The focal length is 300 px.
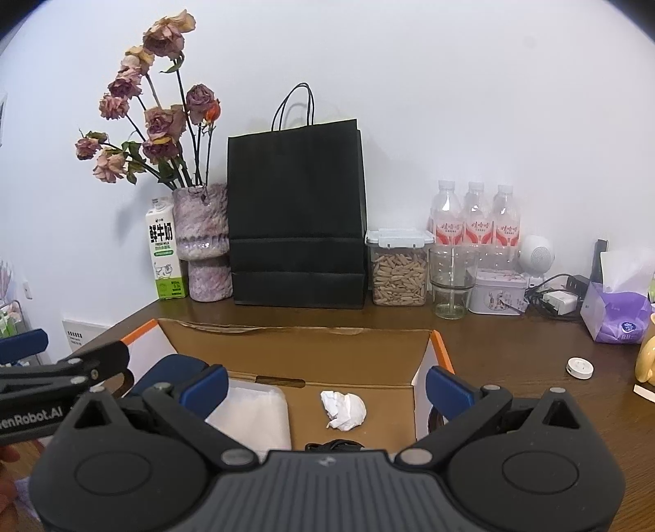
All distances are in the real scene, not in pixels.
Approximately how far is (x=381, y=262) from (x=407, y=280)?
0.182ft

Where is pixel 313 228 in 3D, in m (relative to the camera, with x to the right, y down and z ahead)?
(-0.025, -0.114, 0.514)

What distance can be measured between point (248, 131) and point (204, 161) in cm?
11.7

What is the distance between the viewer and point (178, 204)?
0.537m

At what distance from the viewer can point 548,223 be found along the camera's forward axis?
1.696 feet

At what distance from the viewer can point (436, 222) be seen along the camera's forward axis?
1.729ft

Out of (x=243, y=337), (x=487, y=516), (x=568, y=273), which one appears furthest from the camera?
(x=568, y=273)

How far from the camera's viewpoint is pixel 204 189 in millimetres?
522

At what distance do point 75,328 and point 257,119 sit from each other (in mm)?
1075

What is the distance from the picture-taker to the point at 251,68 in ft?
1.713

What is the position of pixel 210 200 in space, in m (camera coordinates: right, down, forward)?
(-0.229, -0.183, 0.538)

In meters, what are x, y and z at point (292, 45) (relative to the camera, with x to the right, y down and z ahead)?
(-0.078, -0.541, 0.490)

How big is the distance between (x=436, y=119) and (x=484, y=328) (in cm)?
40.6

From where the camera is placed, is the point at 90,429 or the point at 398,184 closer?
the point at 90,429

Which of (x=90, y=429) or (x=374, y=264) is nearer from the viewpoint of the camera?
(x=90, y=429)

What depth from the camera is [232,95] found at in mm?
551

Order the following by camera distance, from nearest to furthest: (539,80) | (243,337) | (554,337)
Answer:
(243,337) < (554,337) < (539,80)

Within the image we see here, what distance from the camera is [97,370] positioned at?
120 millimetres

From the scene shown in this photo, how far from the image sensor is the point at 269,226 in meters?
0.531

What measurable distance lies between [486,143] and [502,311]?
1.099ft

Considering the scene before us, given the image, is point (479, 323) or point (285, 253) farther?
point (285, 253)

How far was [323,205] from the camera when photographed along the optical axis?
0.498 m

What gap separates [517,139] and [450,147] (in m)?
0.154
